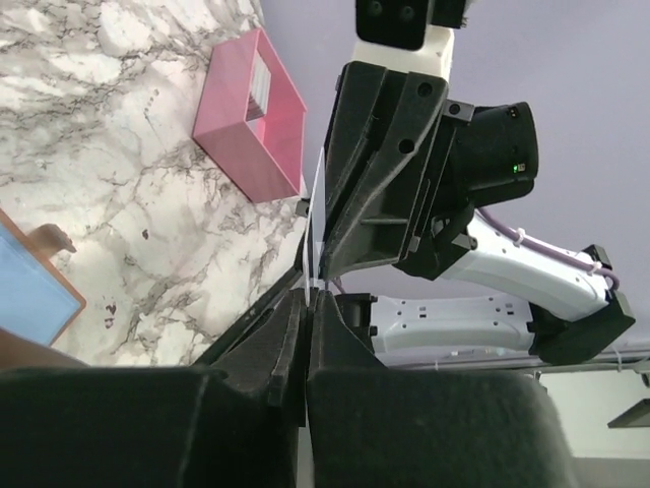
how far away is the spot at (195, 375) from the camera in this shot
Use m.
0.033 m
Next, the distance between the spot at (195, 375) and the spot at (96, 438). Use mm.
8 mm
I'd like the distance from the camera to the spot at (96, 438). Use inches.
1.2 in
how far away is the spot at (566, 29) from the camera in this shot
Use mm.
614 mm
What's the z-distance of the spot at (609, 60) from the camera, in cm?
61.3 cm
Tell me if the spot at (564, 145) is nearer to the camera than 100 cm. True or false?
True
